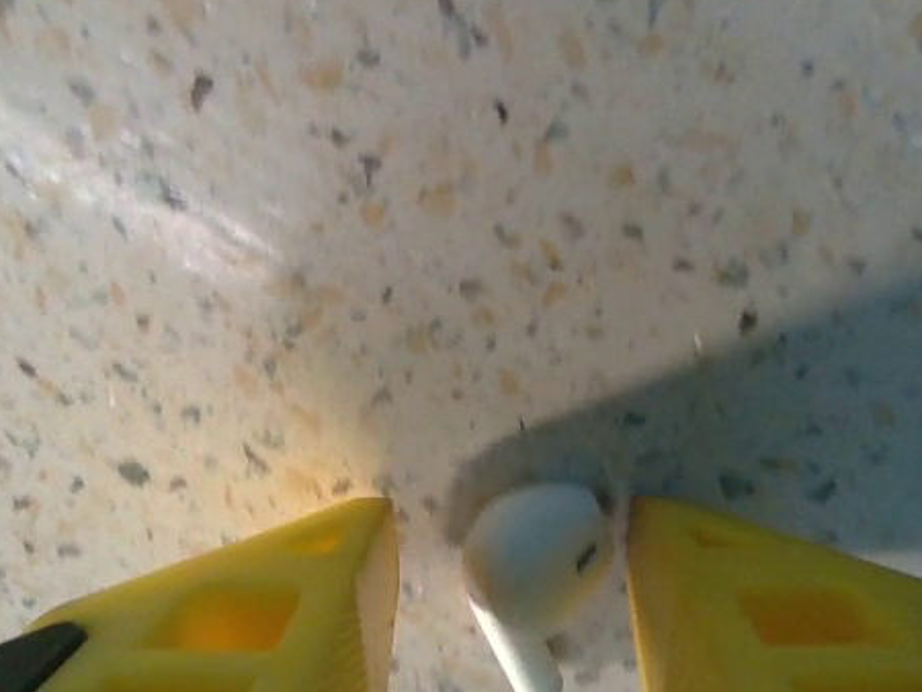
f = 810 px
The distance from the camera to the white earbud at (535,551) comes out to 3 in.
